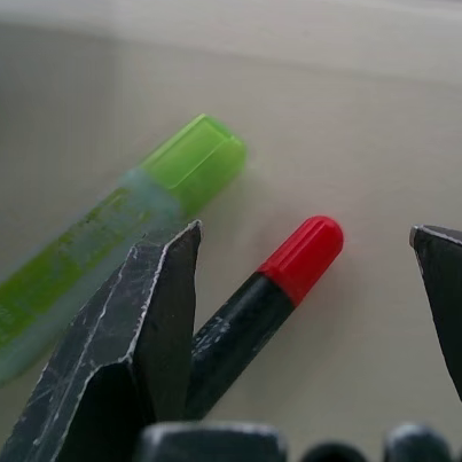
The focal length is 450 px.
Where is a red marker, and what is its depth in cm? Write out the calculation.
Location: (231, 338)
Edges: (231, 295), (274, 331)
Size in pixels = sqrt((274 - 231)^2 + (331 - 295)^2) = 56 px
True size: about 1.8 cm
Depth = focal length * true size / size in pixels = 450 * 1.8 / 56 = 14.5 cm
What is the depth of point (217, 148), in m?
0.169
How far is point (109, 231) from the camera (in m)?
0.151
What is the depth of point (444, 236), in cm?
9.0
